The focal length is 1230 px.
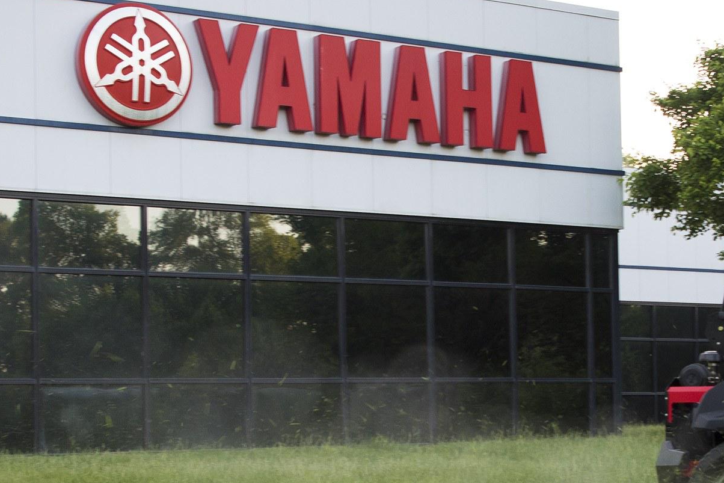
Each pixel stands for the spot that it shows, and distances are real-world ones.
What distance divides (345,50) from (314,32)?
0.63 meters

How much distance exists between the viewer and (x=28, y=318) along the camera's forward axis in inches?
784

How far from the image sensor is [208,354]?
20889mm

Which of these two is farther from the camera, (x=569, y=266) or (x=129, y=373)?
(x=569, y=266)

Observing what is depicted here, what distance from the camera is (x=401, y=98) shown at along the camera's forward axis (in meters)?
22.8

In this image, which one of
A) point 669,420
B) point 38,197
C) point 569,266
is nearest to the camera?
point 669,420

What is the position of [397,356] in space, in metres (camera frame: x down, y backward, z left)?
(2.09, -22.25, -0.64)

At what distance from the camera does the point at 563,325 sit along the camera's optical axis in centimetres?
2392

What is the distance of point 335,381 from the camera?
71.1 feet

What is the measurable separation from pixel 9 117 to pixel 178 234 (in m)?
3.18

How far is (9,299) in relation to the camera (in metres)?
19.8

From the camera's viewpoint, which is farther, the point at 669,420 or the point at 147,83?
the point at 147,83

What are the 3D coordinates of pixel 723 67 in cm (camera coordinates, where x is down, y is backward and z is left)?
(-320, -2265, -666)

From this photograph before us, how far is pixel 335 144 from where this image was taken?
2229 cm

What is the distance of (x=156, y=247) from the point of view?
68.8ft

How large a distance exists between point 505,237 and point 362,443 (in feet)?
16.6

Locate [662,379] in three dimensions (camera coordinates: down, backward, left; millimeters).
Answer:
(4031, -35352, -8804)

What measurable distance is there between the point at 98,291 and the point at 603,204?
1020 cm

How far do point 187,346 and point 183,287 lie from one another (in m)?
0.99

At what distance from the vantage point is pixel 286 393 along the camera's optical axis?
21.3 metres

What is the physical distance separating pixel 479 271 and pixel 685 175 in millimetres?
4270

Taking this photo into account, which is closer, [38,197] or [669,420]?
[669,420]

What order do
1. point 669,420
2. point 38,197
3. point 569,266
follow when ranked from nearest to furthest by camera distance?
point 669,420
point 38,197
point 569,266
